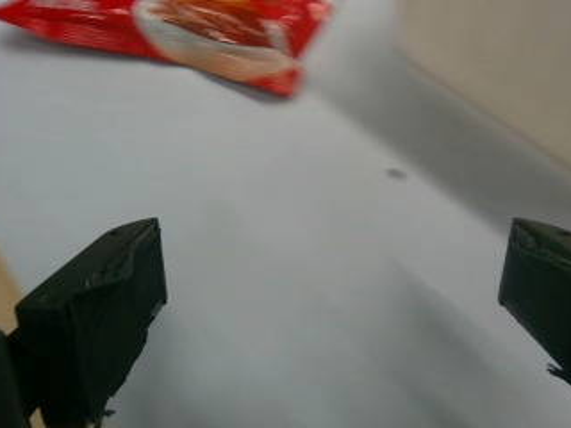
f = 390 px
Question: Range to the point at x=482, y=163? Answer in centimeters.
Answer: 15.6 cm.

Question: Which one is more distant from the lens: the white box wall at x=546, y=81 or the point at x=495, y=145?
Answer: The point at x=495, y=145.

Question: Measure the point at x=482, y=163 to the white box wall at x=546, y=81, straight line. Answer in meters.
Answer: 0.037 m.

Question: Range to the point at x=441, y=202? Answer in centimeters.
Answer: 15.0 cm.

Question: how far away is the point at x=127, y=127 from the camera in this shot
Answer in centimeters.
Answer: 17.3 cm.

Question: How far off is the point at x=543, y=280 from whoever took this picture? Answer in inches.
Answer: 3.1 in.

